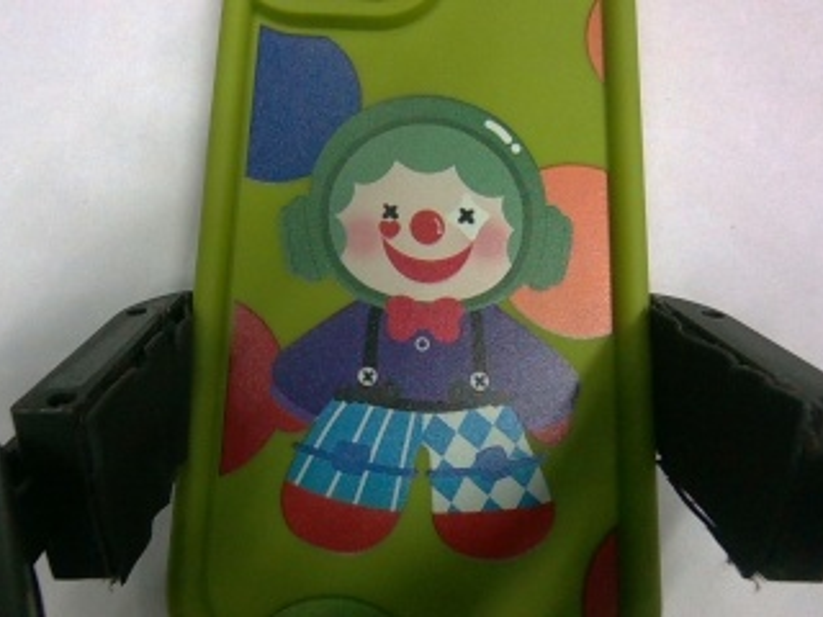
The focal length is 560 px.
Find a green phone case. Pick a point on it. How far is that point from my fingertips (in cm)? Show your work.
Where the fingertips would meet: pixel (410, 345), depth ≈ 11.4 cm
Green phone case: pixel (417, 476), depth ≈ 8.1 cm
Forward = object depth - fingertip depth = 8.1 - 11.4 = -3.3 cm
Right of the fingertips ≈ -0.2 cm
Down from the fingertips ≈ 1.7 cm
Distance = √(forward² + right² + down²) = √((-3.3)² + (-0.2)² + 1.7²) = 3.7 cm
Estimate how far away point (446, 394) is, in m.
0.08
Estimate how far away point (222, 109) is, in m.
0.09
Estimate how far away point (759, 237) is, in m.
0.11
